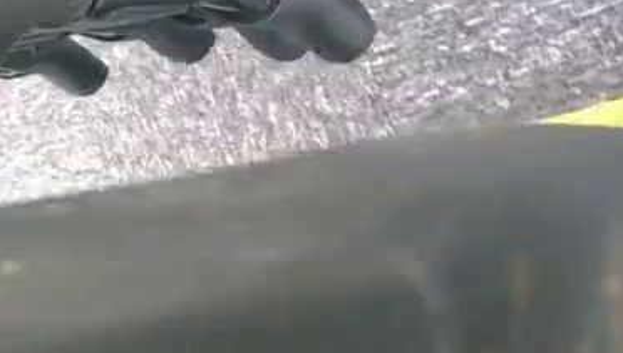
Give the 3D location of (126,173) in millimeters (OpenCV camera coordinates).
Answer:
(-161, -3, 611)

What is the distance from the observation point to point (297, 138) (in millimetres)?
490

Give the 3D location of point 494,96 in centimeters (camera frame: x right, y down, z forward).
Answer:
(9.6, -4.2, 40.3)

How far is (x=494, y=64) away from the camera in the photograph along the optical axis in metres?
0.401

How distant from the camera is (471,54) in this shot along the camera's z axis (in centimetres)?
40.9

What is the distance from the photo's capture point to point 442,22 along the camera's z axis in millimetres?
416

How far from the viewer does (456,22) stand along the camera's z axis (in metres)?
0.412

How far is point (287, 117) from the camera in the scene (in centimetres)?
49.4

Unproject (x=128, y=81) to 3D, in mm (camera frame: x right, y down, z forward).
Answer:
(-154, -80, 591)

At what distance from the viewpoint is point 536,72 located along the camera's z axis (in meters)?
0.389

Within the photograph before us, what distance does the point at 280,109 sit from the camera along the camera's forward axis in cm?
49.5

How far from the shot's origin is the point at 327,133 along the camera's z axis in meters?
0.474
